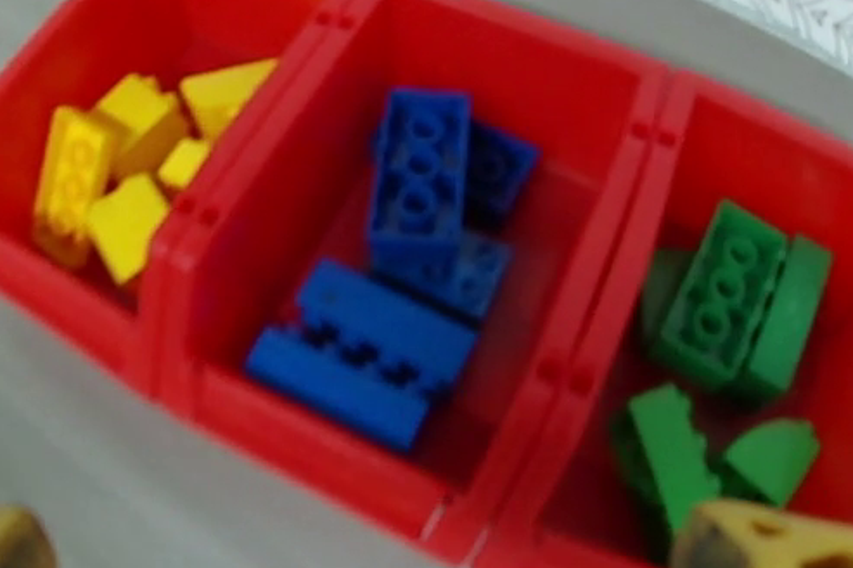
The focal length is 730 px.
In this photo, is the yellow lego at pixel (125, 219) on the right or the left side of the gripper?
left

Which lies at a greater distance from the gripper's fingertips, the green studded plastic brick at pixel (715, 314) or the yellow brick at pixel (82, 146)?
yellow brick

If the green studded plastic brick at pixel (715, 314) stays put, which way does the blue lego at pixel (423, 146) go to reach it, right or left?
right

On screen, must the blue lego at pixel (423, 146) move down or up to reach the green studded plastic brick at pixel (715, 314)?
down

